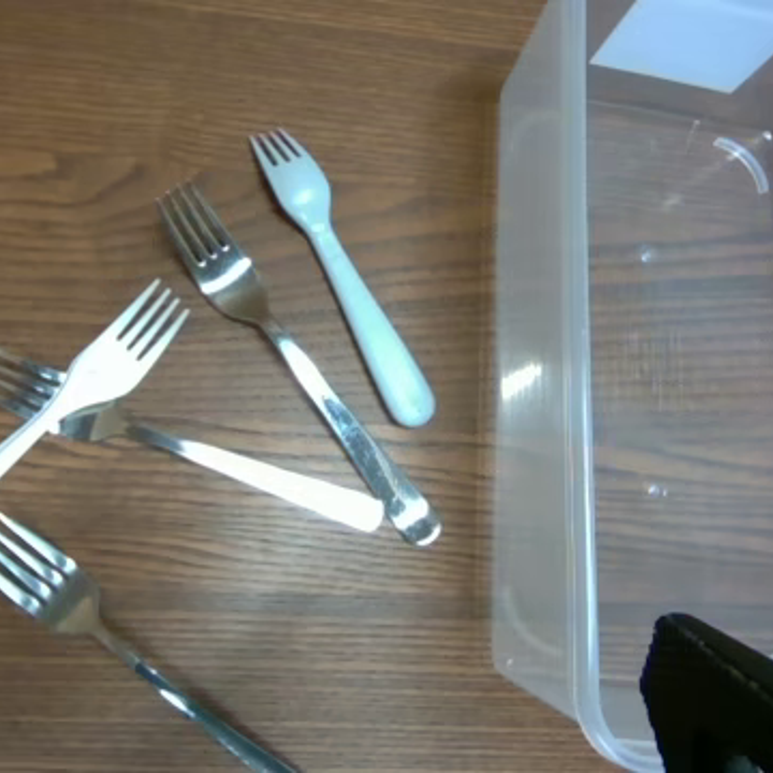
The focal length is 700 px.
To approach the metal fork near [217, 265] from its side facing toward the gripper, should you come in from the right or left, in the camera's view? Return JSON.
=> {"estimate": "right"}
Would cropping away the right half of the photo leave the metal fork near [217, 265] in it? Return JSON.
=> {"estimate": "yes"}
